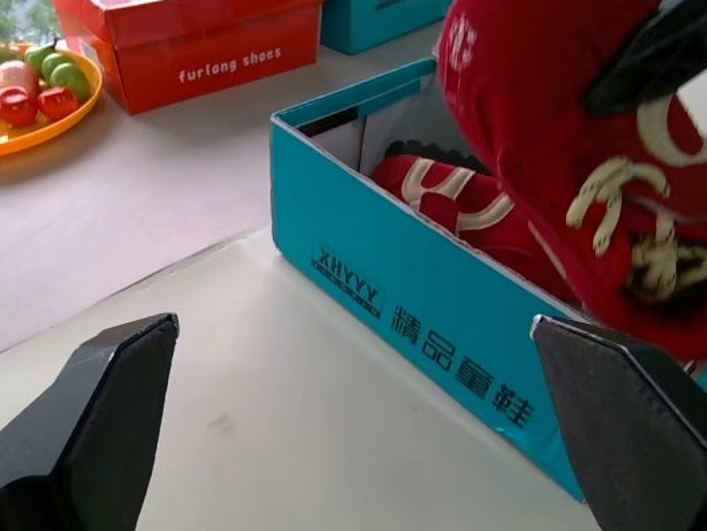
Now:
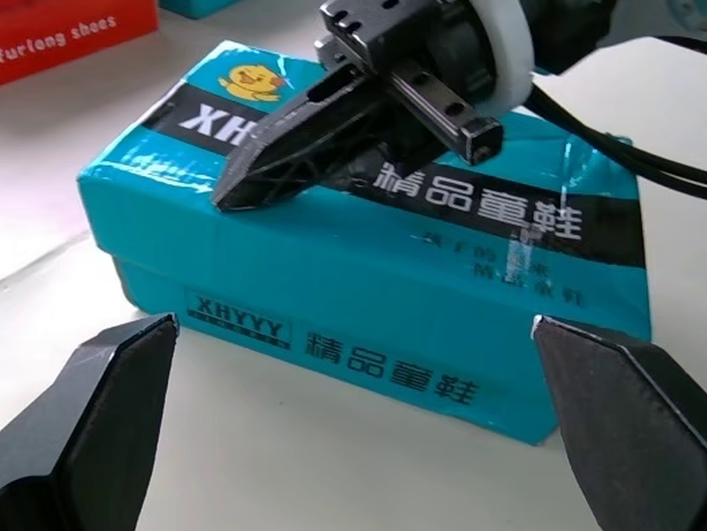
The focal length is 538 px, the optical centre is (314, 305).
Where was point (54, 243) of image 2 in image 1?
[215, 239]
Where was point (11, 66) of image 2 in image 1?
[189, 86]
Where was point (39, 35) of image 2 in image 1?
[217, 61]
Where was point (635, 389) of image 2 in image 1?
on the gripper
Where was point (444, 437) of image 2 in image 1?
hidden
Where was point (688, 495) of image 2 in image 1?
on the gripper
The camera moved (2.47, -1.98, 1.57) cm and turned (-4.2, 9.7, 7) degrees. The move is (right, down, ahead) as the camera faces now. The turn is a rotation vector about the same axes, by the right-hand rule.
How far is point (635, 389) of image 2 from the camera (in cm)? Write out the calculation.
Same point in image 1: it moves with the camera, so can't triangulate
Depth ≈ 7.3 cm
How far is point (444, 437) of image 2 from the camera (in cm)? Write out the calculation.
Same point in image 1: hidden, so can't triangulate
Depth ≈ 24.2 cm
